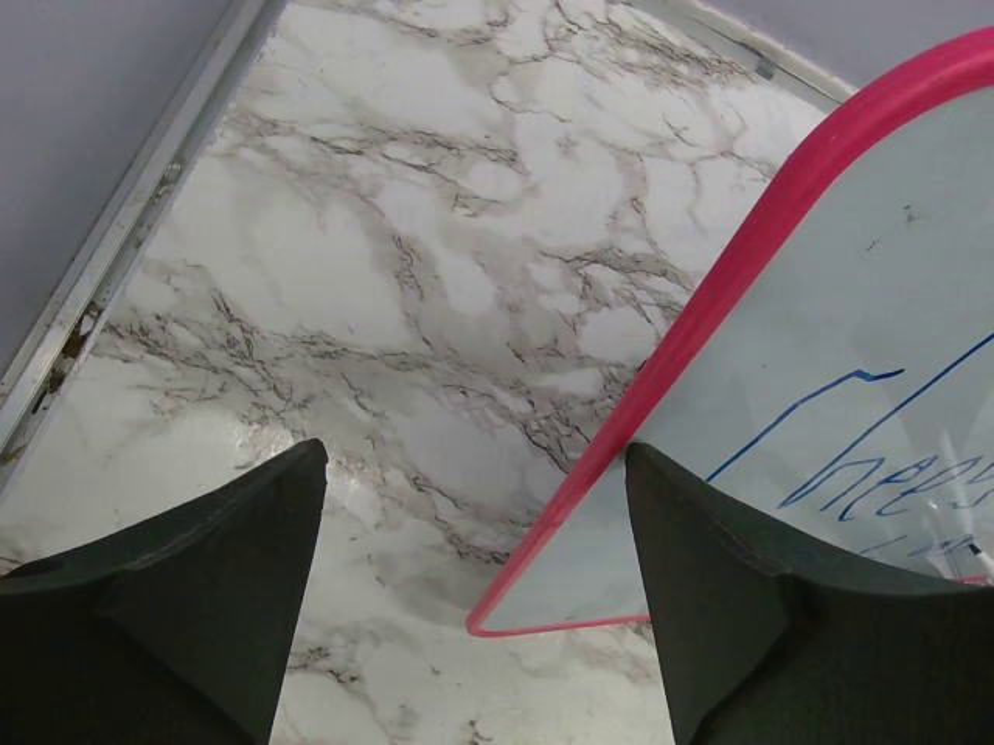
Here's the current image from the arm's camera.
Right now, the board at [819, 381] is 81 millimetres from the gripper tips.
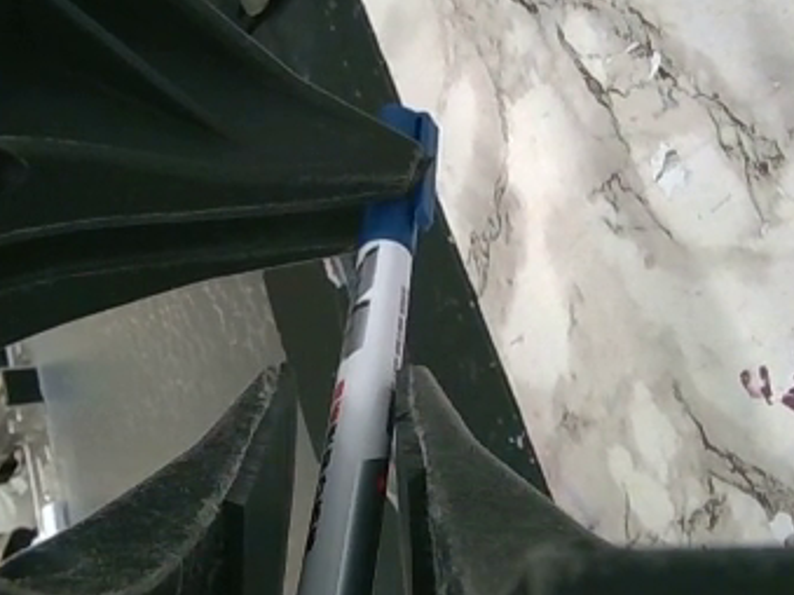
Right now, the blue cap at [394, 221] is 36 millimetres from the gripper tips.
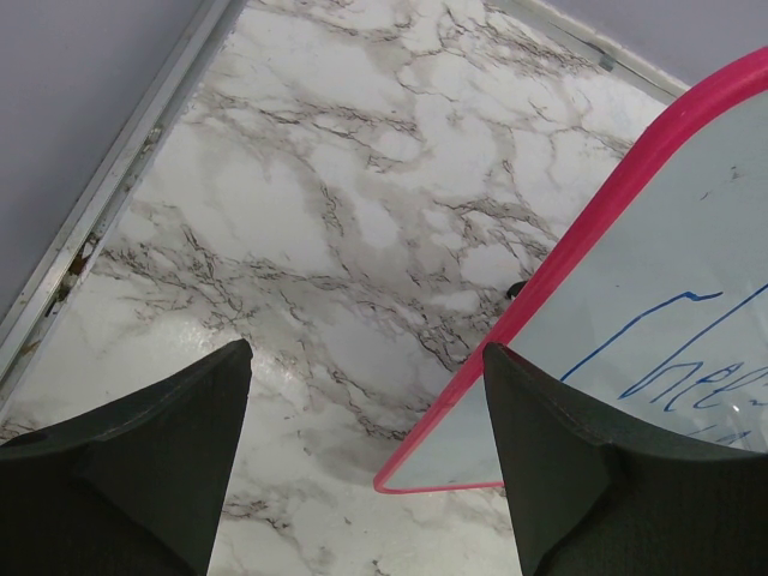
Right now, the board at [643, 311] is 87 millimetres from the gripper tips.
